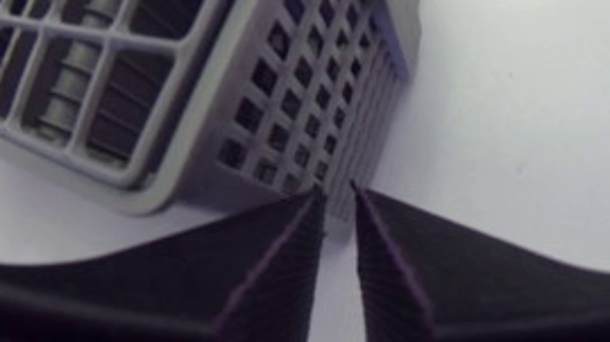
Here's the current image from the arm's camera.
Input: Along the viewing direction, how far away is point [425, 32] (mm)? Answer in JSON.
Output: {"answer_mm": 184}
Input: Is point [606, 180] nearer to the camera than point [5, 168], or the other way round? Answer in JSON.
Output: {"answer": "point [606, 180]"}
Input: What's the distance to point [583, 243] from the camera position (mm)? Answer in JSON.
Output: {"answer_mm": 152}
